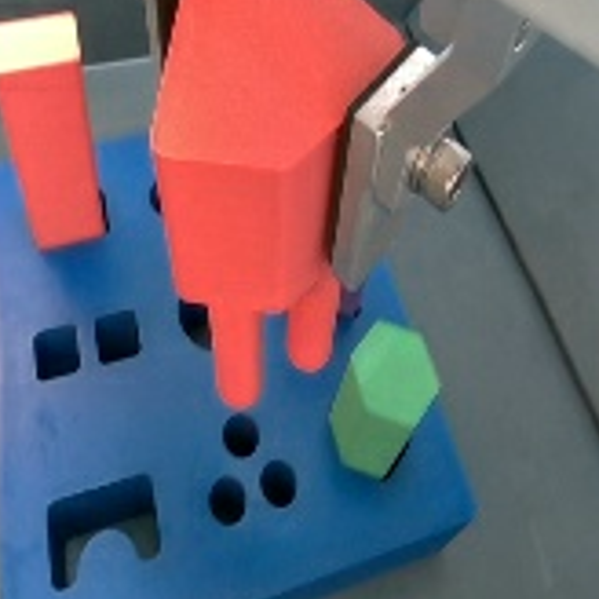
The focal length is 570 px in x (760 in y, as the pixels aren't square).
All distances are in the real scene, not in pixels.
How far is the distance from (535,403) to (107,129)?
0.343 meters

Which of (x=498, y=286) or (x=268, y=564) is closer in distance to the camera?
(x=268, y=564)

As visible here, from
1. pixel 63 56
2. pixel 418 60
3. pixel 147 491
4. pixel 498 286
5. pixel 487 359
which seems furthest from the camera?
pixel 498 286

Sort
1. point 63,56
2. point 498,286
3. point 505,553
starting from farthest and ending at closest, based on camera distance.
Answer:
point 498,286 → point 505,553 → point 63,56

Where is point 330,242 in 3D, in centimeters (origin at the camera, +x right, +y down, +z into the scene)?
(0.7, -1.1, 14.2)

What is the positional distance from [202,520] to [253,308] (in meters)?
0.161

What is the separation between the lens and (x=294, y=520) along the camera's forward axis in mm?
283

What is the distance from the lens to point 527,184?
1.442 feet

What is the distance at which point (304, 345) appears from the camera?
188mm

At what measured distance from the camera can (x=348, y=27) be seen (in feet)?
0.408

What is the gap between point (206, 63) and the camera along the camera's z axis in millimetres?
117

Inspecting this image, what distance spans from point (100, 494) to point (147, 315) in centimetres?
7.6

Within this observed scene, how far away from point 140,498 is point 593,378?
0.964 feet

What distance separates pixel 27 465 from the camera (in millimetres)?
270

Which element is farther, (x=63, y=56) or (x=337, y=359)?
(x=337, y=359)

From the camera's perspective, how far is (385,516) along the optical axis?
292 mm

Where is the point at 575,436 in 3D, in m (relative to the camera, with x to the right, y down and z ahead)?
(0.176, 0.066, 0.387)

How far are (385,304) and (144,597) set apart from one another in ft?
0.587

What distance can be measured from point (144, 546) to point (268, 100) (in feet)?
0.822

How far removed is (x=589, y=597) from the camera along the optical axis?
345 mm

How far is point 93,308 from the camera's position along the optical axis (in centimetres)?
31.0

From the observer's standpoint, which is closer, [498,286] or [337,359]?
[337,359]

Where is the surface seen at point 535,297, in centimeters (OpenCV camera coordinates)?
(16.9, -0.1, 42.9)
